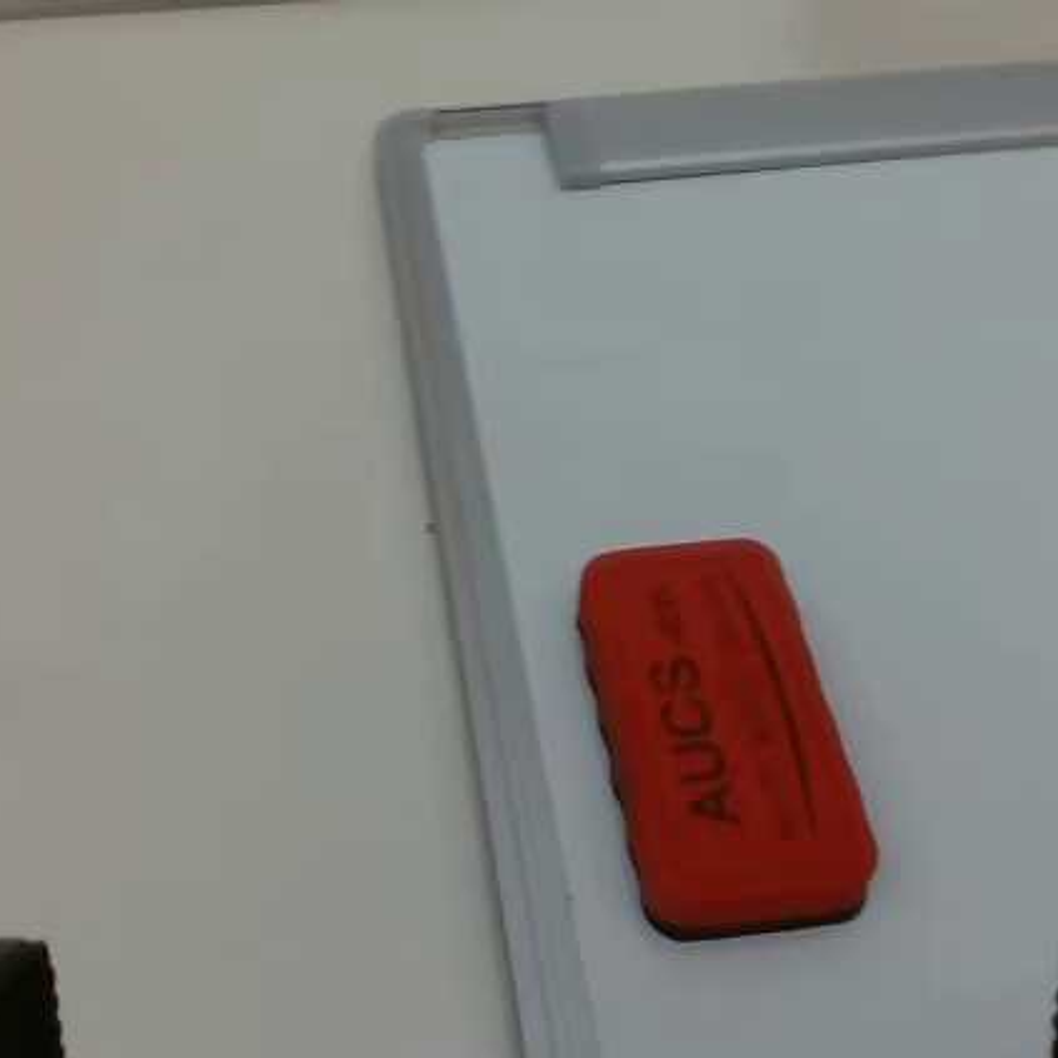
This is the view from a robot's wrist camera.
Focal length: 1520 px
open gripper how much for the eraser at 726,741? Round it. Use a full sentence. Edge to edge, the eraser at 726,741 spans 0.06 m.
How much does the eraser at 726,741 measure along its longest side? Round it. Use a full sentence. The real-world length of the eraser at 726,741 comes to approximately 0.11 m.
